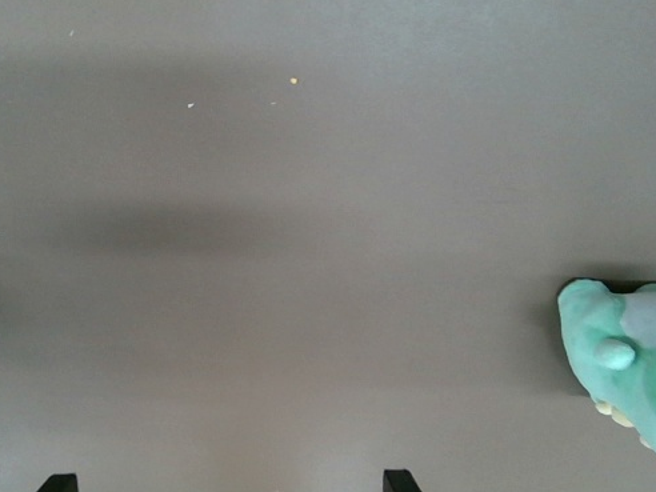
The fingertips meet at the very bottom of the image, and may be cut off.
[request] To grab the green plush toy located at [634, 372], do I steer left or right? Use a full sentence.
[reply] The lateral correction needed for the green plush toy located at [634, 372] is to the right.
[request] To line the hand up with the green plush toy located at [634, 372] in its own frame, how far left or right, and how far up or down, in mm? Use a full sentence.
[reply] To center the green plush toy located at [634, 372] on the tool axis, the gripper moves 277 mm right and 21 mm down.
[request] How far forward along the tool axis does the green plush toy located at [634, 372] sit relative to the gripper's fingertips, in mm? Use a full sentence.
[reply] The forward distance from the fingertips along the gripper's pointing direction to the green plush toy located at [634, 372] is 199 mm.
